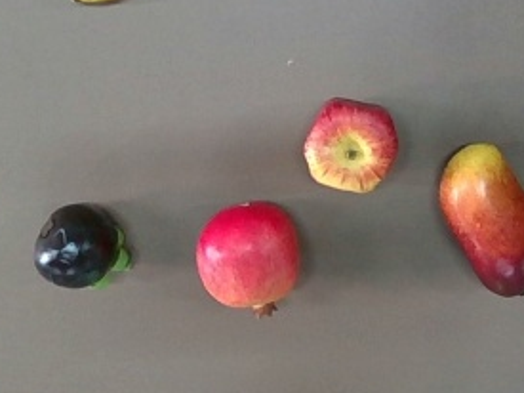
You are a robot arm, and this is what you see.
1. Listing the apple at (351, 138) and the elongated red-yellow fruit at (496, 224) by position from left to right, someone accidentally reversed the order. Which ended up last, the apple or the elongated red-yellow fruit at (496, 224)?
The apple
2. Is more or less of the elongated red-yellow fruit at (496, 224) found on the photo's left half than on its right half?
Less
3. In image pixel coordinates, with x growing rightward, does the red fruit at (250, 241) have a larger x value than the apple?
No
